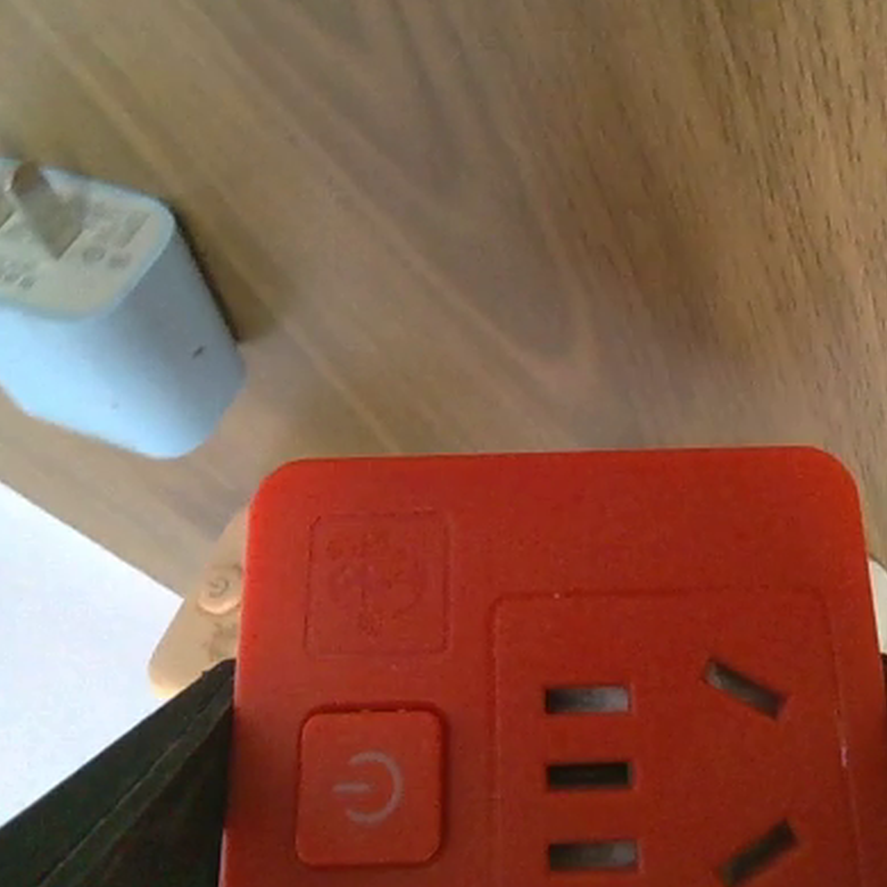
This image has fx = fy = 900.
If they were matching objects, which would take up more pixels in this wrist-camera shot, the light-blue plug adapter at <80, 301> or the red socket block at <556, 699>?
the red socket block
To crop away whatever lies beyond the red socket block at <556, 699>, on the side opposite the light-blue plug adapter at <80, 301>, which edge of the image would you trim, left or right?
right
To increase the gap between the light-blue plug adapter at <80, 301> and the red socket block at <556, 699> by moving only the light-blue plug adapter at <80, 301>, do I sweep it left or right in the image?
left
Scrolling through this picture from its lower end, which of the red socket block at <556, 699> or the light-blue plug adapter at <80, 301> do you come across first?
the red socket block
